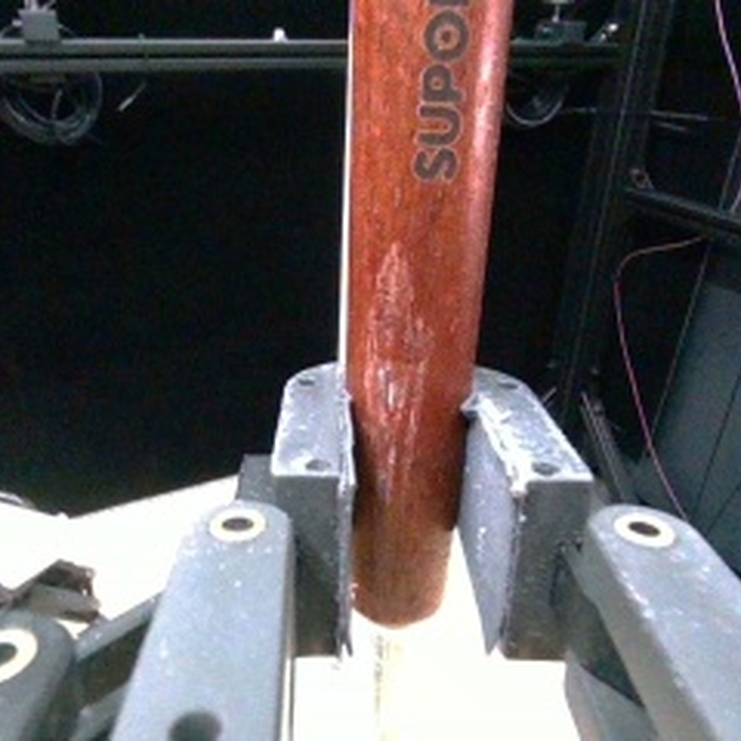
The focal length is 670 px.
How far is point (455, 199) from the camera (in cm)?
8.0
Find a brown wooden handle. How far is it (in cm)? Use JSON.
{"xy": [430, 44], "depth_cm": 7.4}
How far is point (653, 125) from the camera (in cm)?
115.8
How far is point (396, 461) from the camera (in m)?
0.09
